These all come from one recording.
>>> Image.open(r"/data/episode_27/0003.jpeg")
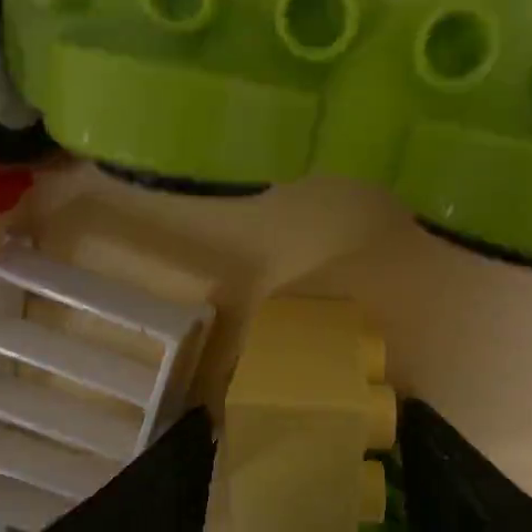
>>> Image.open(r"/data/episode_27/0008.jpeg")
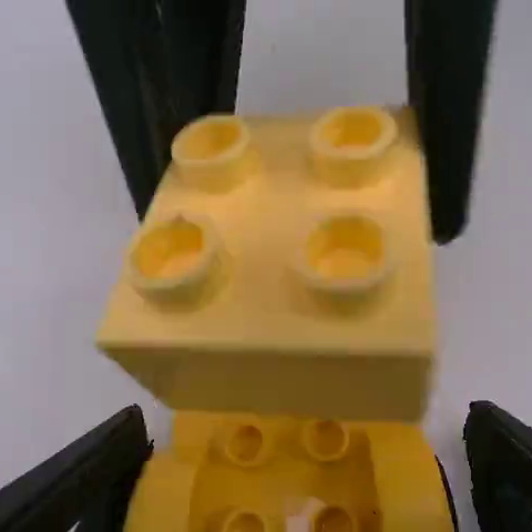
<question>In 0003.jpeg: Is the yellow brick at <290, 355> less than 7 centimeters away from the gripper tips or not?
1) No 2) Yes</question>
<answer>2</answer>
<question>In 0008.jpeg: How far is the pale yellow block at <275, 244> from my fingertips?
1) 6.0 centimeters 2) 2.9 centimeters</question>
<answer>1</answer>
